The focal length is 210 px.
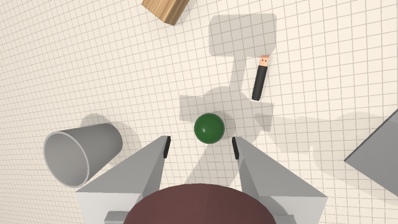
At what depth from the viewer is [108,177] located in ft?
0.358

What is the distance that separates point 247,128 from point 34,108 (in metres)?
0.405

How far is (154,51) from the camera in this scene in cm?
29.5

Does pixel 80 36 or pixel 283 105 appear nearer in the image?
pixel 283 105

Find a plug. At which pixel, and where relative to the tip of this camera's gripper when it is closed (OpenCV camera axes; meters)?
(260, 78), offset (0.069, -0.060, 0.077)

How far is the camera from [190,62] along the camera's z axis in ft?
0.923

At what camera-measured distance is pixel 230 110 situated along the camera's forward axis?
278 millimetres

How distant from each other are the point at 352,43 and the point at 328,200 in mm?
185

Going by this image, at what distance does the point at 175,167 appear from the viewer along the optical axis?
1.078 feet

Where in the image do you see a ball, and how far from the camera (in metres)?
[209,128], 0.252 metres

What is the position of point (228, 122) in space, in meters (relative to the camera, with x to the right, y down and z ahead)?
(0.040, 0.014, 0.283)

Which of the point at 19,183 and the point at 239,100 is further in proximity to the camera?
the point at 19,183

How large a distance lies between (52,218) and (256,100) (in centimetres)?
51.7

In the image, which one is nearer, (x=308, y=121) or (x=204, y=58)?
(x=308, y=121)

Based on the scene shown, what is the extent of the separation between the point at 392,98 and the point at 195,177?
254 millimetres

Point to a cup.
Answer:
(72, 158)

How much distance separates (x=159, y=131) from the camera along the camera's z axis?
0.324 meters

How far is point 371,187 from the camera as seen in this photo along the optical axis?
0.243 m

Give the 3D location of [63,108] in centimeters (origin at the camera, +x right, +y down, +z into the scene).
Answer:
(-24.4, -0.5, 38.2)

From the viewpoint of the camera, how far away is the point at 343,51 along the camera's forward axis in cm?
22.2
